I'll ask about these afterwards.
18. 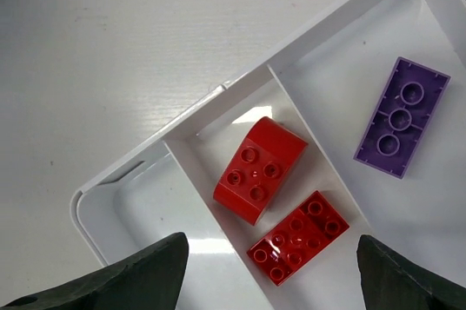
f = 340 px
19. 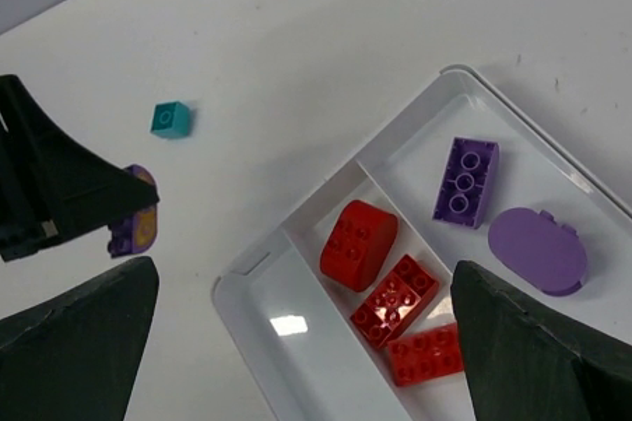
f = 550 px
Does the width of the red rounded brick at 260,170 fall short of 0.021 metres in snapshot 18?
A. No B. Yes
A
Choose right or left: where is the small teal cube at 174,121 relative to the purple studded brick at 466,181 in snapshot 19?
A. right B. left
B
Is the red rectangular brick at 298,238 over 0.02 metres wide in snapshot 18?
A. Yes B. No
A
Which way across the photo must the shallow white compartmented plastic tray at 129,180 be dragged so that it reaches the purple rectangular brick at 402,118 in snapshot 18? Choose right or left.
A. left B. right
B
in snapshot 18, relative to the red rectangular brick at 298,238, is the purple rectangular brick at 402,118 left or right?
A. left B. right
B
